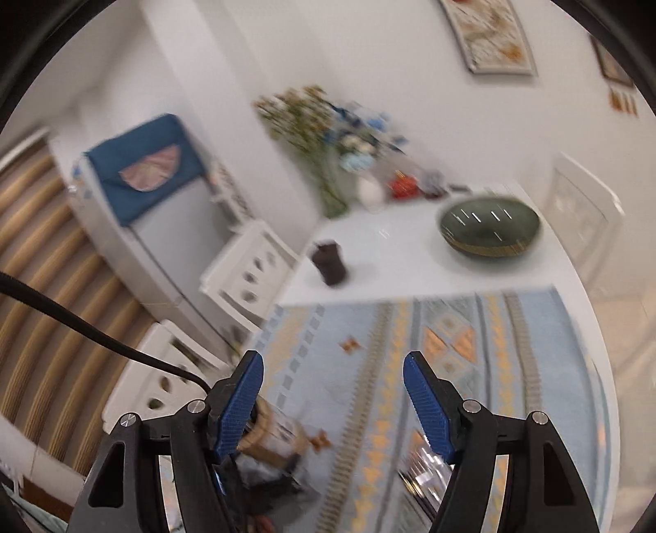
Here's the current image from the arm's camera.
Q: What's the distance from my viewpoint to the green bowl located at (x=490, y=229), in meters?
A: Close to 0.525 m.
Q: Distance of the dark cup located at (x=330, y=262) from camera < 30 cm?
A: No
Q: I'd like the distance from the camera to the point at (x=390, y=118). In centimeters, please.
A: Roughly 68.6 cm from the viewpoint.
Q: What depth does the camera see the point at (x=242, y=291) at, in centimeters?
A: Approximately 70.1 cm.
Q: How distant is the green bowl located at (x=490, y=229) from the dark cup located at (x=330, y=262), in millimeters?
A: Just about 411 mm.
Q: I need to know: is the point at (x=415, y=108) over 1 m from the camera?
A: No
